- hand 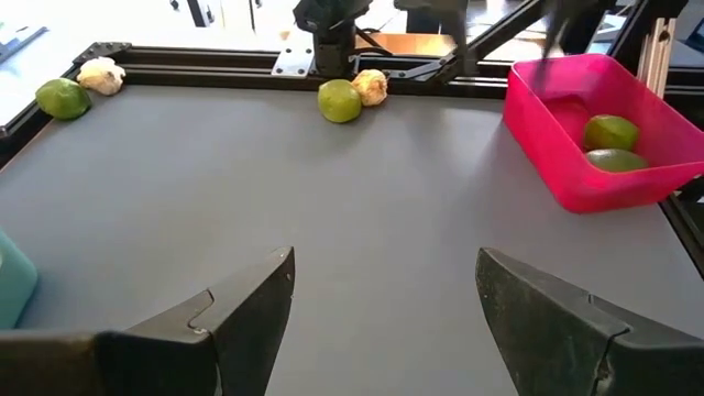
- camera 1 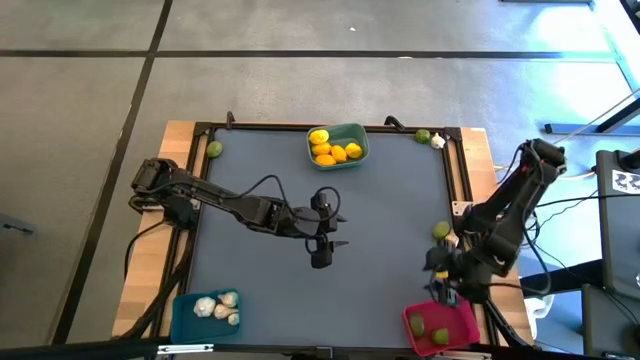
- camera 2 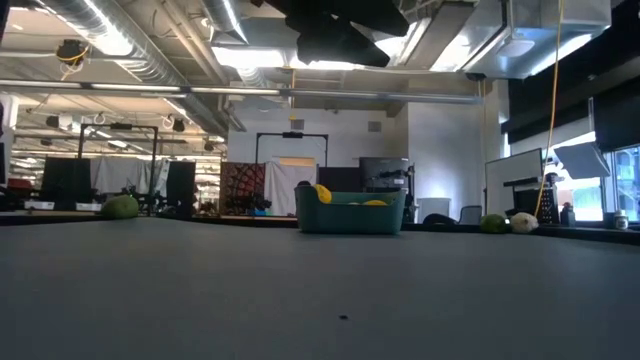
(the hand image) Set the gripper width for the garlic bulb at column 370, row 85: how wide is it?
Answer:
4.1 centimeters
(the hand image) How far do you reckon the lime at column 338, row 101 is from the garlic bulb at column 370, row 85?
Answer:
4.7 centimeters
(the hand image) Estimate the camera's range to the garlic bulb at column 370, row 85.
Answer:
43.9 centimeters
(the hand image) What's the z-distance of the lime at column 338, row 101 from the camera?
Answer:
42.6 centimeters
